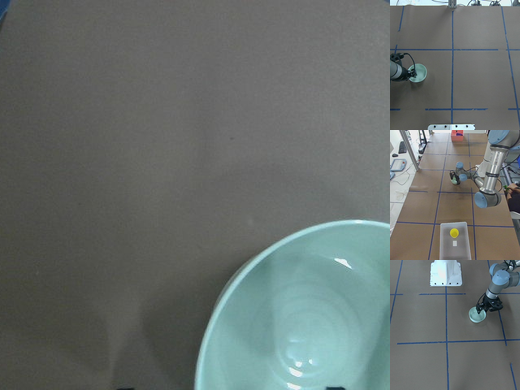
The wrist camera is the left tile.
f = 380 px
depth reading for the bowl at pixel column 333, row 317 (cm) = 18.7
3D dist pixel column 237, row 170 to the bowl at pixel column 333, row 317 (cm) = 8.8
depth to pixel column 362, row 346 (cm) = 18.8
